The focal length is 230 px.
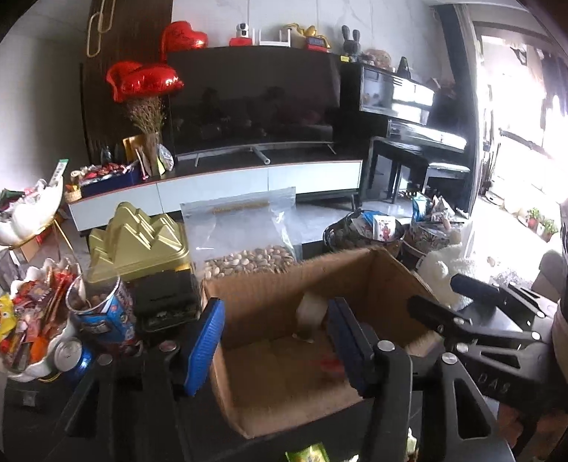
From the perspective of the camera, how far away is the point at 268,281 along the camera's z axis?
257 millimetres

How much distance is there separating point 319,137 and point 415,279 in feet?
5.046

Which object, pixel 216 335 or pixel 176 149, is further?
pixel 176 149

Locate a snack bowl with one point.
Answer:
(23, 326)

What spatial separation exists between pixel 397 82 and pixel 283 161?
45.94 inches

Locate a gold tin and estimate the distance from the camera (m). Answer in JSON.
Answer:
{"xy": [142, 244], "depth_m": 0.317}

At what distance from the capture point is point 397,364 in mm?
62

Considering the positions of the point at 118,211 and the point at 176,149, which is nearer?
the point at 118,211

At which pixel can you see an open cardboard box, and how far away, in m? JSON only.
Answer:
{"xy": [264, 289], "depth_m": 0.261}

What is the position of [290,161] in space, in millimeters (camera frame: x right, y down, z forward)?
(41, -419, 1333)

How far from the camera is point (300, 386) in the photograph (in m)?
0.244

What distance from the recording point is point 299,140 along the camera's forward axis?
1543 millimetres

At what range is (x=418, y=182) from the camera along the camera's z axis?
1490 mm

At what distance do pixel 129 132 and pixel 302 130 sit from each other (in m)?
1.196

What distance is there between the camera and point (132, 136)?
1159 mm

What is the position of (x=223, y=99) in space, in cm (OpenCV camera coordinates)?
(-37.0, -83.7, 123.2)

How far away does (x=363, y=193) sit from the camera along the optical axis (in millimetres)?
1592

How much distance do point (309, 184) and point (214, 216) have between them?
1.114 m

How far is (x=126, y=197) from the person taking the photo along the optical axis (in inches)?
41.29

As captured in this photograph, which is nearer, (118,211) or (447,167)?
(118,211)
